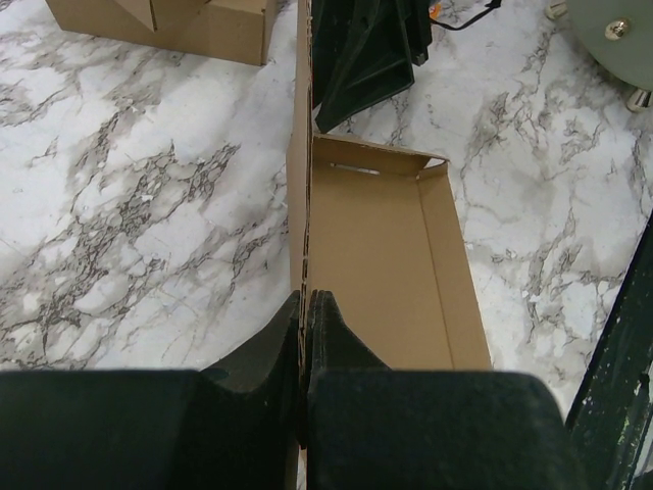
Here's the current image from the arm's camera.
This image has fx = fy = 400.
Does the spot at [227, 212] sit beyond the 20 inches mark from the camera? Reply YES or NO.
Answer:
NO.
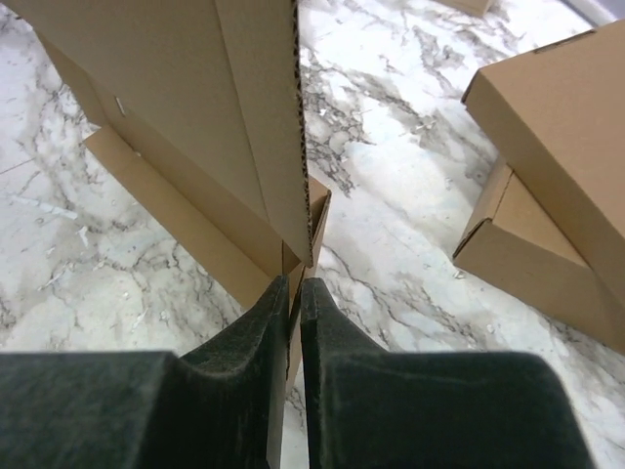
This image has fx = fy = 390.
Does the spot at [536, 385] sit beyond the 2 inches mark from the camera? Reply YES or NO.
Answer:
NO.
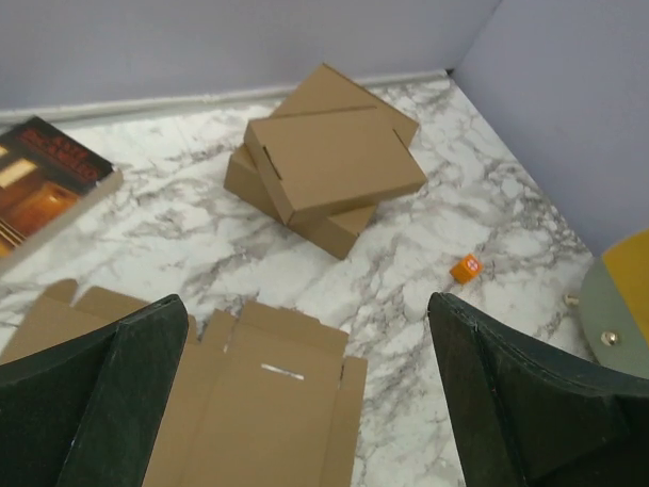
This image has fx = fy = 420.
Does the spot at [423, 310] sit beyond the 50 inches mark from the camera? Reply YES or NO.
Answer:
NO.
